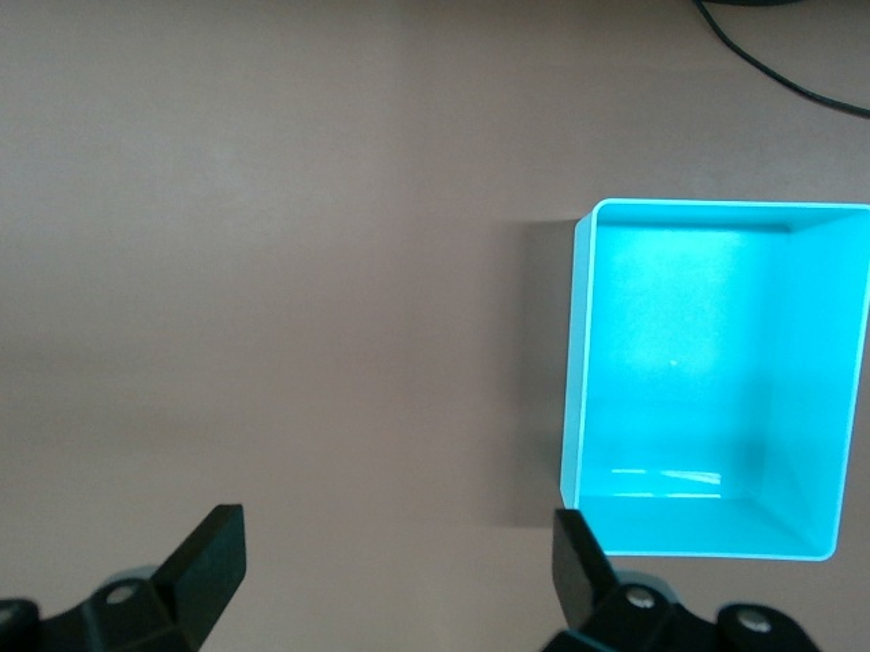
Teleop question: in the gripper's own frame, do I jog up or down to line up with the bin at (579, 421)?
down
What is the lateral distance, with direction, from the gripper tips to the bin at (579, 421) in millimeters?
right by 139
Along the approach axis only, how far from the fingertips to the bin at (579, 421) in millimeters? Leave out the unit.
296
